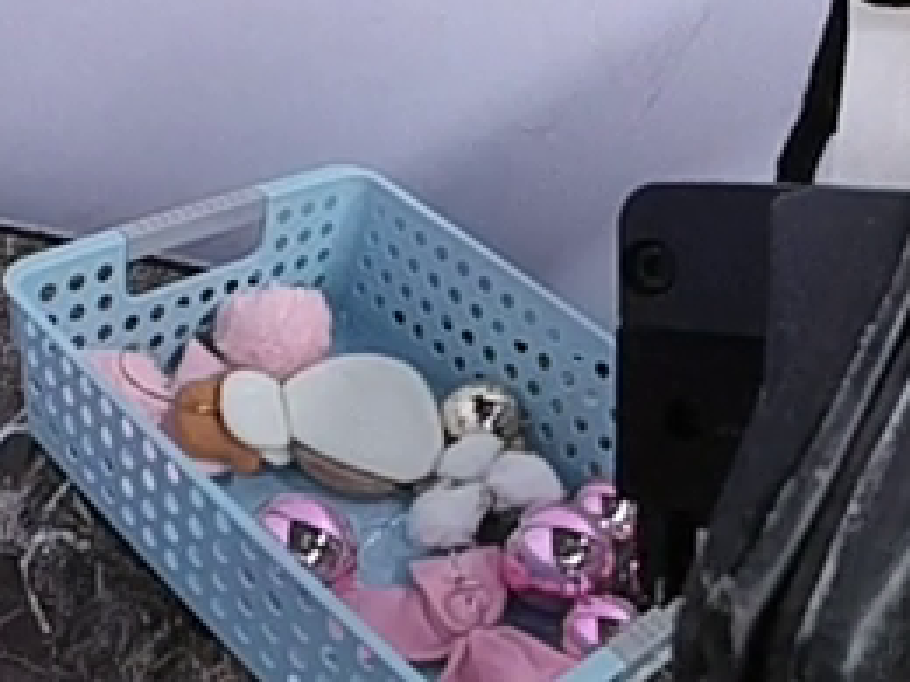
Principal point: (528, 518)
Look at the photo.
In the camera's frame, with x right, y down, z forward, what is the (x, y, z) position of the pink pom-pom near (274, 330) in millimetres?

(-119, -88, 547)

